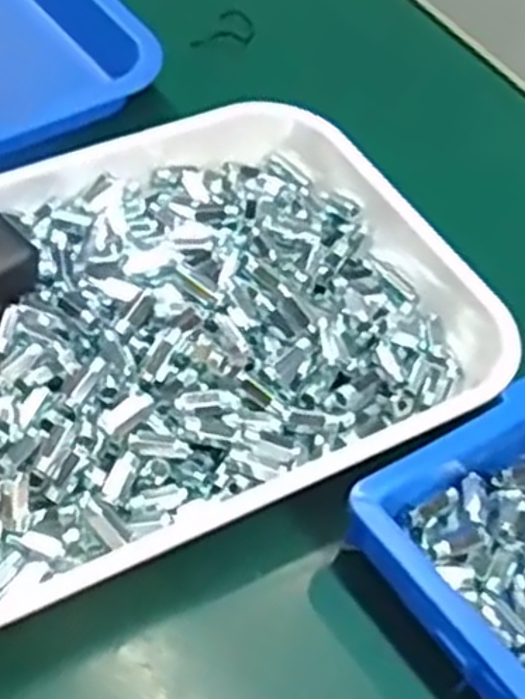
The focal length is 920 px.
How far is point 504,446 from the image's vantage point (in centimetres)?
45.5

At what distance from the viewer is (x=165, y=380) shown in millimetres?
433

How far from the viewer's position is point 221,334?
45.4 cm

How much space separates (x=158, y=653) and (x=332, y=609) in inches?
3.27

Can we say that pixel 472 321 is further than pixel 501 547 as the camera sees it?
Yes

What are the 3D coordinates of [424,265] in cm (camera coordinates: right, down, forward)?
(8.7, -4.4, 52.9)

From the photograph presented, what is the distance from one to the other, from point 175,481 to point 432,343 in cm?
16.6

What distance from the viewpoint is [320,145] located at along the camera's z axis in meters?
0.551

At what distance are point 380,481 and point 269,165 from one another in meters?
0.254

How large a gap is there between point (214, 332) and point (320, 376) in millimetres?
56

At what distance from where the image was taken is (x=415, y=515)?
430 mm

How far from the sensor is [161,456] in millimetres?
419

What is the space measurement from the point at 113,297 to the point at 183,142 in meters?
0.133

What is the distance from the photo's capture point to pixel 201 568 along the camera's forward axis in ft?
1.391

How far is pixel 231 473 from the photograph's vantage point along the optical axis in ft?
1.374

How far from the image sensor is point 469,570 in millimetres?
421

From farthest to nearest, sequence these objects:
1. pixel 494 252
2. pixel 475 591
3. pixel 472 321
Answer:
1. pixel 494 252
2. pixel 472 321
3. pixel 475 591

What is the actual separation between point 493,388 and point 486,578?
0.092 metres

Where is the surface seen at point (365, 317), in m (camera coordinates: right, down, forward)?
(0.050, -0.015, 0.472)

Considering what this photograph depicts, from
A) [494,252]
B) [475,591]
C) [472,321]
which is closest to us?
[475,591]

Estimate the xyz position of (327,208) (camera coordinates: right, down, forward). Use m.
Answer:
(0.036, -0.079, 0.555)

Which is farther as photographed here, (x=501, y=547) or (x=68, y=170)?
(x=68, y=170)

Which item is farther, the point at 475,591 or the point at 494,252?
the point at 494,252
